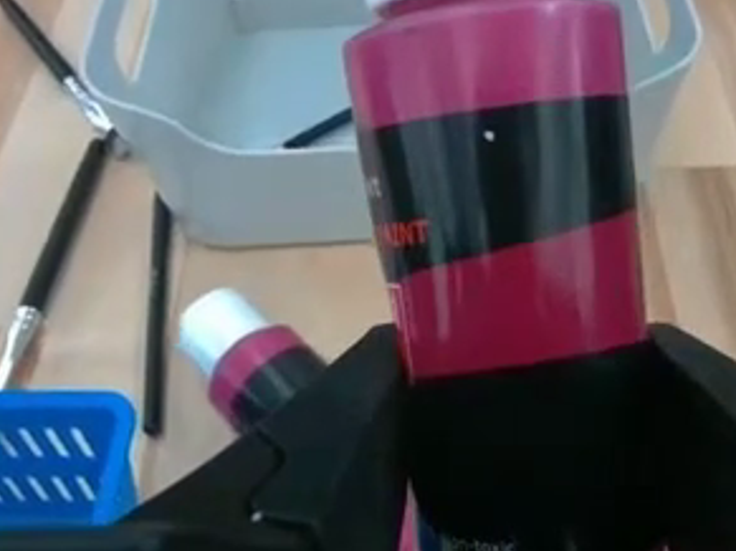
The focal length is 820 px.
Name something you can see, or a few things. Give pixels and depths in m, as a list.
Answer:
- red paint bottle (494,238): 0.085 m

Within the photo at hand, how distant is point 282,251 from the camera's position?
315mm

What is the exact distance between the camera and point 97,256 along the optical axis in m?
0.322

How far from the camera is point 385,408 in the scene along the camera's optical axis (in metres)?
0.083

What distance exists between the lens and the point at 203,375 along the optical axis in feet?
0.871

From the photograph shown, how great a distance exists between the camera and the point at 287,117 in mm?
352

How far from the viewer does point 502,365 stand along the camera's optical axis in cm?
8.7

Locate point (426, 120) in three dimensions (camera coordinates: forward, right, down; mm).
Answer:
(86, 6, -16)

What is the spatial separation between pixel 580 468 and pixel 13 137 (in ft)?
1.099

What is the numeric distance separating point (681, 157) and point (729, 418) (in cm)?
27.1

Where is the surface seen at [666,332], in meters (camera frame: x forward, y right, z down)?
(0.100, 0.038, 0.007)

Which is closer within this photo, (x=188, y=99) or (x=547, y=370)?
(x=547, y=370)

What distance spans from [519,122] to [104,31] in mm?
229

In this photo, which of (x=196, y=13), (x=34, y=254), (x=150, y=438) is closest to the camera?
(x=150, y=438)

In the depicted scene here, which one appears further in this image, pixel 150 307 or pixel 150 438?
pixel 150 307

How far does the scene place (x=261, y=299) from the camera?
0.993ft

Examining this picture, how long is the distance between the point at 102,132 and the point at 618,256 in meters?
0.308

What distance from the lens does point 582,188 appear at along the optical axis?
0.281ft
